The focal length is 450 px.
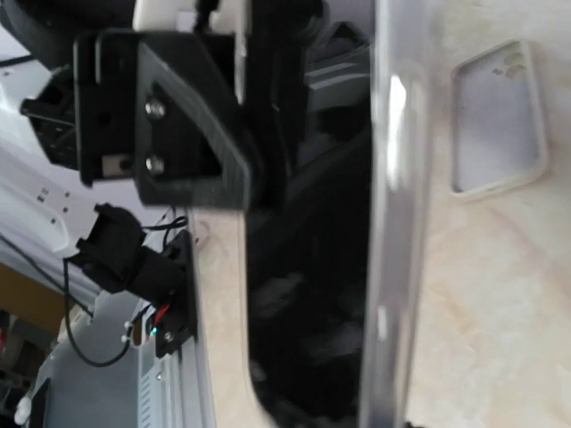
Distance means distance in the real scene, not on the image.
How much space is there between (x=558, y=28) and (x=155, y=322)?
0.543 m

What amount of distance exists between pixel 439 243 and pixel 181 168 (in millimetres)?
221

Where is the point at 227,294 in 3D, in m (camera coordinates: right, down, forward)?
(-0.060, 0.089, 0.499)

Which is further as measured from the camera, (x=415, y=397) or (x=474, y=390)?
(x=415, y=397)

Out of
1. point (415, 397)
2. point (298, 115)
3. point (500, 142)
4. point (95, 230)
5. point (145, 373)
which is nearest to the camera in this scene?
point (298, 115)

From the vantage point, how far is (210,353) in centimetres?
46.3

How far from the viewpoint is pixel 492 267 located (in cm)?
27.6

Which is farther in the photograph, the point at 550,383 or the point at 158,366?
the point at 158,366

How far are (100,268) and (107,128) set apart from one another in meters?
0.363

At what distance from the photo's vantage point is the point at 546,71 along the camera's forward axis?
12.59 inches

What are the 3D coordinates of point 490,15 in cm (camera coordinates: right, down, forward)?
(20.7, -19.7, 40.6)

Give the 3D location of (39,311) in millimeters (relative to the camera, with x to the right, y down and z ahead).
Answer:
(-903, 365, 1563)

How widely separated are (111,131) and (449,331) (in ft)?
0.753

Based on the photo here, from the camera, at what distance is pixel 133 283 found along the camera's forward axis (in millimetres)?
539

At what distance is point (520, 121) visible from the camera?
31.1 cm

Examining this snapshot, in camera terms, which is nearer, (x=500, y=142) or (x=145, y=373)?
(x=500, y=142)

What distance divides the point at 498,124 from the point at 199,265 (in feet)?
1.313

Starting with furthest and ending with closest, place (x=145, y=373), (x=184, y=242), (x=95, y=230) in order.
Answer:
(x=184, y=242), (x=145, y=373), (x=95, y=230)

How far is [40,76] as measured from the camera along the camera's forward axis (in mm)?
288

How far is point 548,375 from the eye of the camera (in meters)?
0.214

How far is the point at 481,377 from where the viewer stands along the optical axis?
24.3 cm

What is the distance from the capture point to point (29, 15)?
0.202 meters

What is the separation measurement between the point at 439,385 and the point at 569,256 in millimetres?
110
